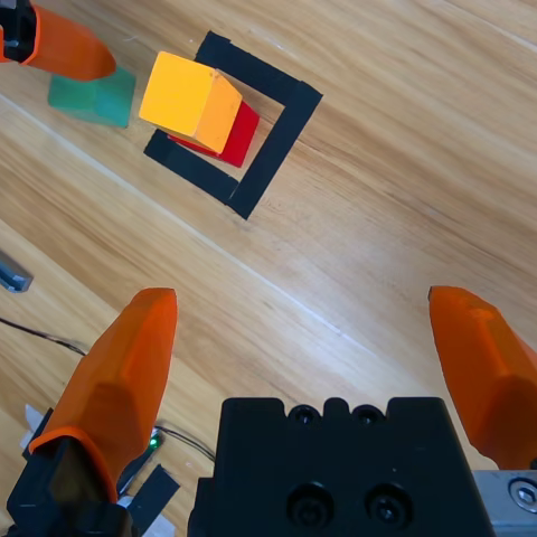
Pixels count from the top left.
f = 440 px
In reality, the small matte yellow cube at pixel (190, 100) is 5cm wide.
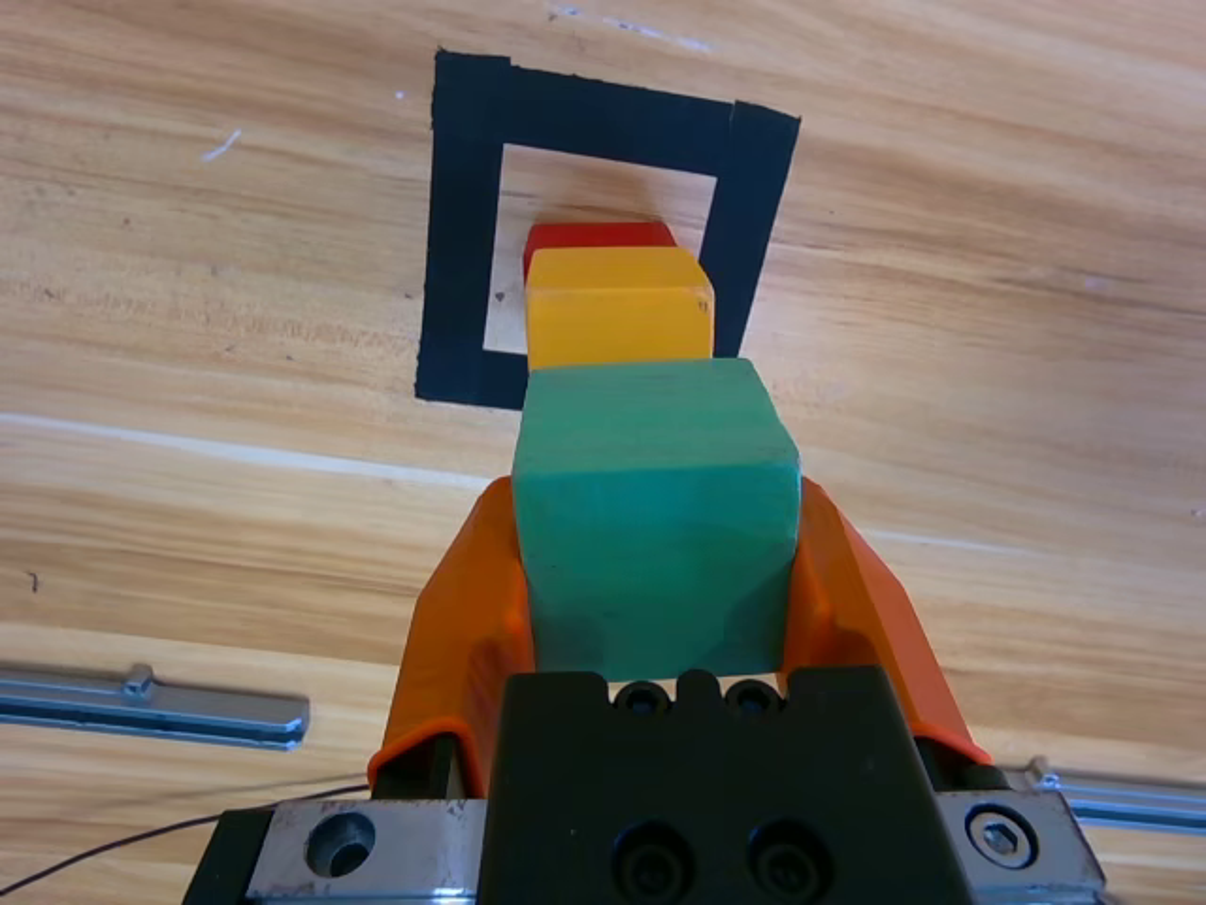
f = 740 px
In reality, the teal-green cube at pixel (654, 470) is 4cm wide.
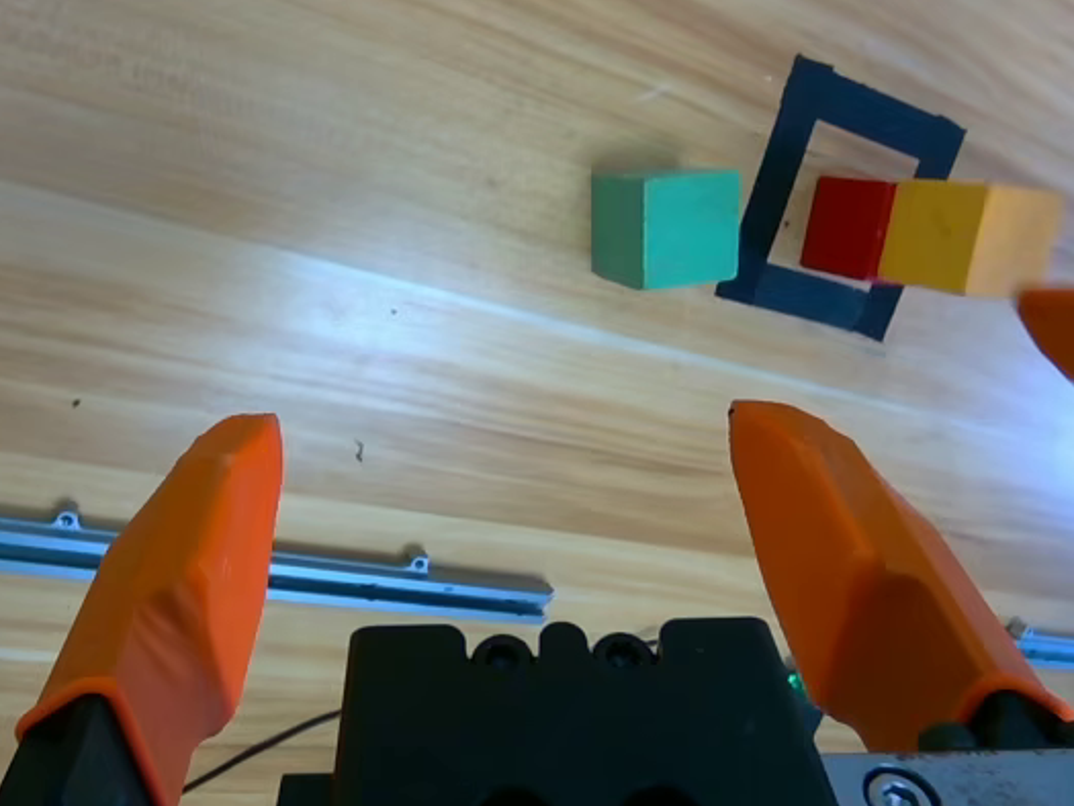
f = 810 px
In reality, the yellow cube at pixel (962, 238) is 4cm wide.
